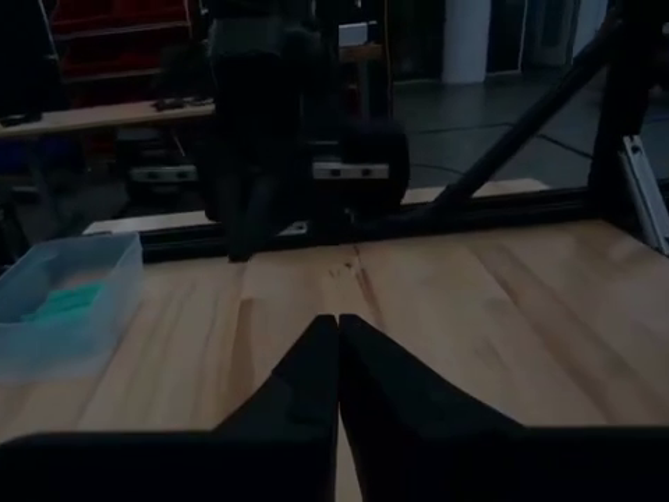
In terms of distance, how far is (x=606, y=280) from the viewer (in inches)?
19.35

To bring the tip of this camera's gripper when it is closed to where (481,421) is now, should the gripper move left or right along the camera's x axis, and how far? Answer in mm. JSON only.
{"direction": "right", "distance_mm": 18}

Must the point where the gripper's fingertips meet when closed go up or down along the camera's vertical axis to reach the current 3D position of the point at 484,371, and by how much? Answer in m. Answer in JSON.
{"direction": "down", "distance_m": 0.078}

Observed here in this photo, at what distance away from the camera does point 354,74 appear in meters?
2.32

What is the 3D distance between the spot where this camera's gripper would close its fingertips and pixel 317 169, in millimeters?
195

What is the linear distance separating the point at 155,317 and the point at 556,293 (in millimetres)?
417

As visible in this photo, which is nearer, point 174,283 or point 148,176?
point 148,176

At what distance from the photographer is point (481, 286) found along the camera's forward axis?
49.2cm

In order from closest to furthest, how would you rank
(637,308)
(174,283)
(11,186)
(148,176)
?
(148,176) → (637,308) → (174,283) → (11,186)

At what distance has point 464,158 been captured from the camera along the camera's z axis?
126.31 inches

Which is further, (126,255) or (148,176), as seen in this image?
(126,255)

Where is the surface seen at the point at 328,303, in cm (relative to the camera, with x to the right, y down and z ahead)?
(-0.8, 5.5, 47.9)

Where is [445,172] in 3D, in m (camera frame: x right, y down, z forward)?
(0.721, -0.517, 3.042)

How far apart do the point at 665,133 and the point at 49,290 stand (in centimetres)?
418.2

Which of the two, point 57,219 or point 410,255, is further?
point 57,219

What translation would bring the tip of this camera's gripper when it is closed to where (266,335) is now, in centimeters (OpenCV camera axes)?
(-6.7, 6.2, 32.4)

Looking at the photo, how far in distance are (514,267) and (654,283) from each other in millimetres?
130

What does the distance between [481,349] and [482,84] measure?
568.4 centimetres

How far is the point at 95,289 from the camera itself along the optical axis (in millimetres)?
506

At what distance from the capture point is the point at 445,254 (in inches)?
22.17

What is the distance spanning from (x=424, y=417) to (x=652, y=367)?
39.8 cm

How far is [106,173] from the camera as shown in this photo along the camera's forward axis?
11.259 feet

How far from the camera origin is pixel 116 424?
0.34 meters

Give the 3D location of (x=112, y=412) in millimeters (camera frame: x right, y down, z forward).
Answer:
(-180, 131, 349)

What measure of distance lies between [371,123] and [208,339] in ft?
0.87

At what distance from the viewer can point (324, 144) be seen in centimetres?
29.1

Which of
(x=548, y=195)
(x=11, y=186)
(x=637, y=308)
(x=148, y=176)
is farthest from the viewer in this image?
(x=11, y=186)
